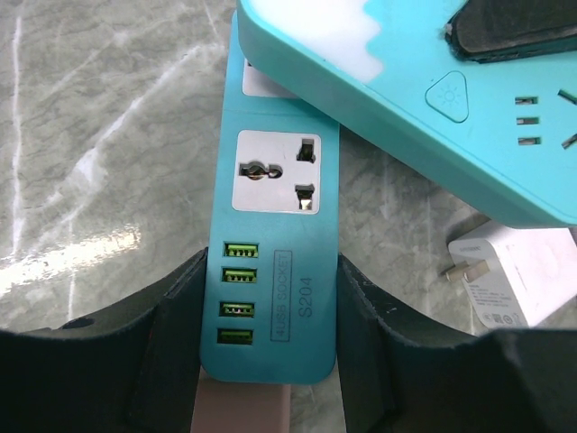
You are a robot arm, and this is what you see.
**Question:** After applying np.flipud to the image, which would appear higher, the teal power strip located at <488, 131> or the blue power strip located at <269, 316>? Return JSON.
**Answer:** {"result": "the blue power strip"}

**Question:** Ranked by vertical place in the image, with rank 1 nearest the top edge, which of the teal power strip located at <488, 131> or the blue power strip located at <269, 316> has the lower-numbered rank? Return JSON.
**Answer:** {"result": "the teal power strip"}

**Question:** If the blue power strip located at <269, 316> stays put and the teal power strip located at <488, 131> is nudged so they touch, which way is the teal power strip located at <488, 131> nudged, right or left, as the camera sees it? Return JSON.
**Answer:** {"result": "left"}

**Question:** After mirroring the image left-to-right, on which side of the gripper, left or right, would the teal power strip located at <488, 131> sit? Return JSON.
**Answer:** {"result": "left"}

